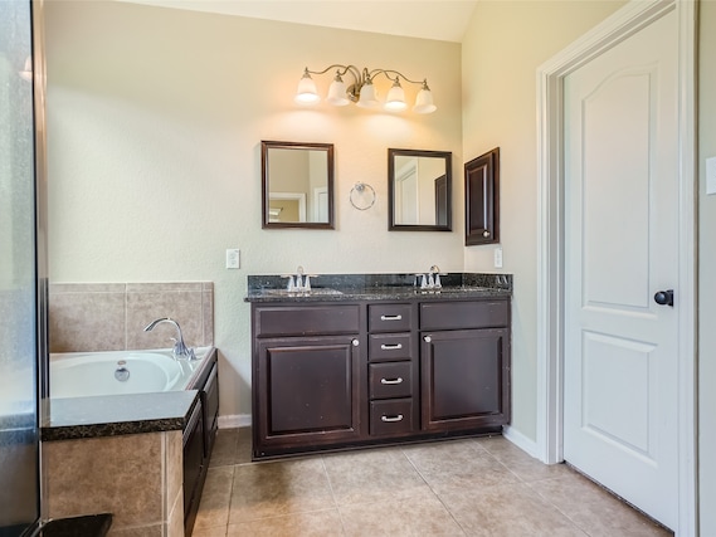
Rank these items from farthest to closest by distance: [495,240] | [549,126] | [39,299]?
[495,240] → [549,126] → [39,299]

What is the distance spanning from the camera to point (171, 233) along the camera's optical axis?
2.49 metres

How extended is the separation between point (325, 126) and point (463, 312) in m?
1.48

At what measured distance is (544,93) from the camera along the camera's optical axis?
6.63ft

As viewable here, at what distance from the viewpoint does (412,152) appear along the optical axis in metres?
2.79

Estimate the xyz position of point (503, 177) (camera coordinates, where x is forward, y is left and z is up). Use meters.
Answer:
(2.39, -0.85, 0.53)

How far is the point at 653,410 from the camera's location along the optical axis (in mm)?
1583

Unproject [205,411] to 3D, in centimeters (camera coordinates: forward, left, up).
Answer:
(187, 69, -65)

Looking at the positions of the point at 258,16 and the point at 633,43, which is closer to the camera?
the point at 633,43

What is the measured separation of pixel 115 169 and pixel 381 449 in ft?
7.30

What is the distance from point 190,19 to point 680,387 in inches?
121

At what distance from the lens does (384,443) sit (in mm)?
2235

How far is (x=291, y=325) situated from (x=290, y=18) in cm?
196

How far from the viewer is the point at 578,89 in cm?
193

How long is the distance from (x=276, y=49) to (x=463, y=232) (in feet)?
5.65

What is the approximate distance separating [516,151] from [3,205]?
2206 millimetres

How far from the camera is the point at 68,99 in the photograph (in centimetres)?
240

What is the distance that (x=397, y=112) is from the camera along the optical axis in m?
2.78

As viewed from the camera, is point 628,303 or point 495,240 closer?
point 628,303

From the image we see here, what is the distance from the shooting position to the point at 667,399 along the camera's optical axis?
1.52 m

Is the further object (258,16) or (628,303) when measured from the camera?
(258,16)

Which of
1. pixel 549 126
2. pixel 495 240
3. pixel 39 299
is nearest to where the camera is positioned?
pixel 39 299

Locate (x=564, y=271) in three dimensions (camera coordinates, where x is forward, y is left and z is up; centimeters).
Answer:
(203, -102, -1)
